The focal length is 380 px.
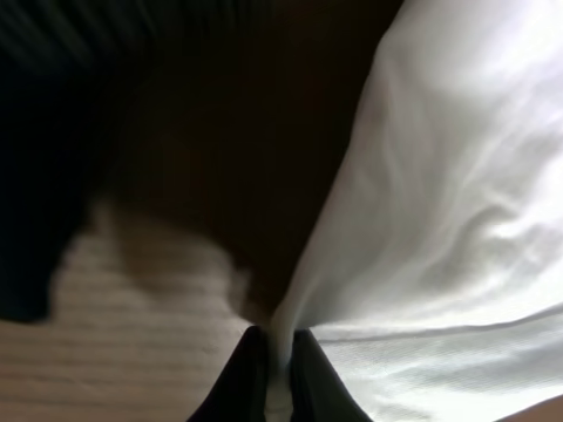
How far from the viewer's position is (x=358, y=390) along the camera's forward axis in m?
0.134

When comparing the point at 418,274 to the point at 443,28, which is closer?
the point at 443,28

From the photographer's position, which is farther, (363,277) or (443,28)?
(363,277)

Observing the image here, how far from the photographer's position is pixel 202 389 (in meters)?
0.130

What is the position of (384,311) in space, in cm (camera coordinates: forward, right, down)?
(12.8, 3.4, 3.4)

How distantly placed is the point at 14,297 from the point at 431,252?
0.378 feet

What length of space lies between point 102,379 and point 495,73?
0.153 meters

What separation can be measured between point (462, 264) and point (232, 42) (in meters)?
0.099

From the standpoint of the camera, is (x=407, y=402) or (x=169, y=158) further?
(x=407, y=402)

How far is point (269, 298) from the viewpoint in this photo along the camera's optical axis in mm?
122

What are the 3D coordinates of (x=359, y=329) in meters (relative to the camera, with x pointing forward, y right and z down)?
(0.128, 0.026, 0.040)

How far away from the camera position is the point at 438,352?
0.136m

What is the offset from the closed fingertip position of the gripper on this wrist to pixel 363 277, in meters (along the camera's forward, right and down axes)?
(0.027, 0.028, -0.013)

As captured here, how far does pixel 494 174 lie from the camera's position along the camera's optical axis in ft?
0.389

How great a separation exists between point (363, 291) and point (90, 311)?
0.085 m

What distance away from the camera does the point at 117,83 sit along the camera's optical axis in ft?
0.315

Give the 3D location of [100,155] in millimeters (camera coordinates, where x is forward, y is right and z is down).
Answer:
(101, -48, -15)

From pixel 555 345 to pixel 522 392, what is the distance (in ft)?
0.073

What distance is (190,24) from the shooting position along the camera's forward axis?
0.308 feet

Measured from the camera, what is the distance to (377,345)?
131 mm

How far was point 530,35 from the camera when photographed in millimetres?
107

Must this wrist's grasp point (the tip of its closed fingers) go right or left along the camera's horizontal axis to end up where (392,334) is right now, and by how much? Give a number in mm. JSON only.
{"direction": "right", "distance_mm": 40}

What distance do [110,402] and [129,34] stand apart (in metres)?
0.115

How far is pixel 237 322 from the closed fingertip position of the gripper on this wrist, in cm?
3.1

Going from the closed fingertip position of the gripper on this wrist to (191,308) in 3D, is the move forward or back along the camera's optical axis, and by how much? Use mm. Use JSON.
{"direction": "forward", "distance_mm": 24}
